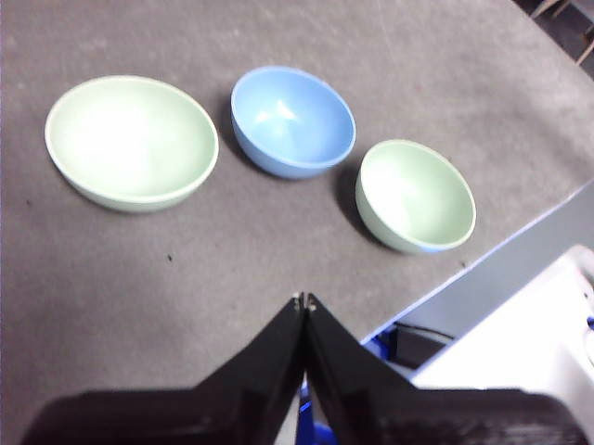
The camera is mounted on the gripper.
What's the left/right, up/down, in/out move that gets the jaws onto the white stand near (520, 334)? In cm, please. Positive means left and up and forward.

(-24.8, -21.8, 29.5)

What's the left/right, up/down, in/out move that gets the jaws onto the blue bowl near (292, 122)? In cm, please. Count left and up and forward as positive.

(1.3, 0.8, 39.6)

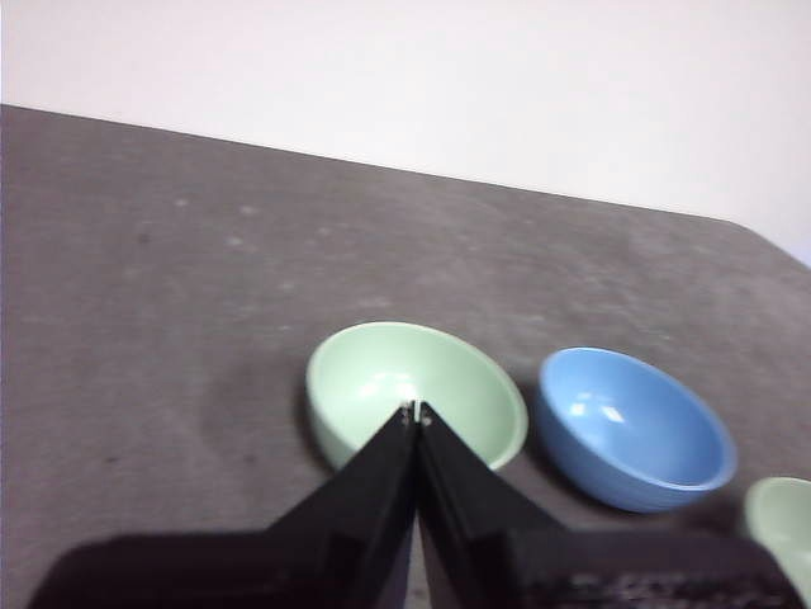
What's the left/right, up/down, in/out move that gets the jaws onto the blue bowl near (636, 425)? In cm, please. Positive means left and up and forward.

(-17.6, -17.8, 28.0)

